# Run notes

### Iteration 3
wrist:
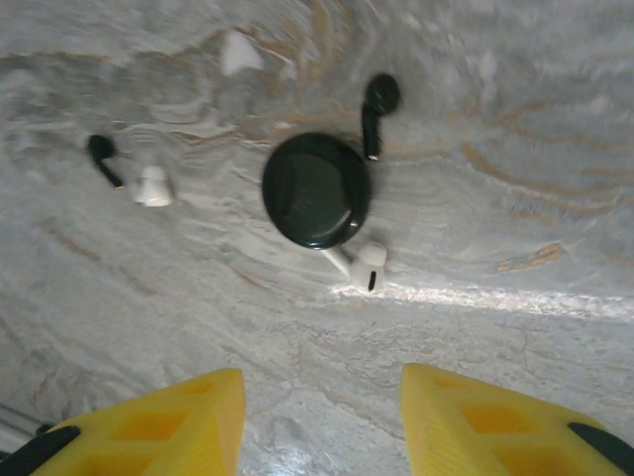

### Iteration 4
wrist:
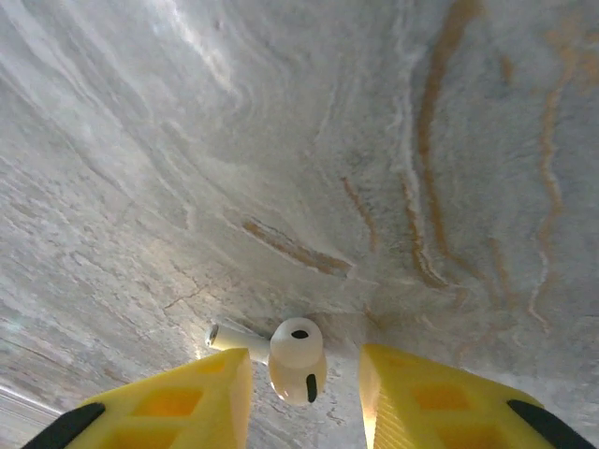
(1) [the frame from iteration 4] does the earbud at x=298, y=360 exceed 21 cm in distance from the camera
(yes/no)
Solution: no
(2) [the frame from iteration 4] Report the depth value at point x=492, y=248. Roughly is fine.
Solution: 7 cm from the camera.
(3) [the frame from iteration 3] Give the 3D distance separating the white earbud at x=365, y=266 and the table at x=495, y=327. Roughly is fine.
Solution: roughly 6 cm
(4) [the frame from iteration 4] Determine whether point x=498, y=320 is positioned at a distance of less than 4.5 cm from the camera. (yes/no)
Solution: no
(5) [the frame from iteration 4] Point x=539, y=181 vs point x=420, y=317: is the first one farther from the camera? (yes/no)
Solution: no
